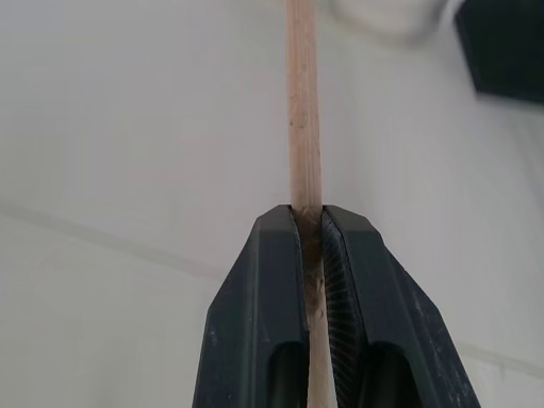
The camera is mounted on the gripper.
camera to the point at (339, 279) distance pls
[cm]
That's 7.2 centimetres.

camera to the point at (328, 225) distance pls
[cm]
That's 8.4 centimetres.

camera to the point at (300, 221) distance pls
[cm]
That's 9.4 centimetres.

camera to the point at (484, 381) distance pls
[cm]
That's 22.2 centimetres.

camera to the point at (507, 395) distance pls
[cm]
That's 22.1 centimetres.

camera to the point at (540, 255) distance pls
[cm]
That's 27.9 centimetres.

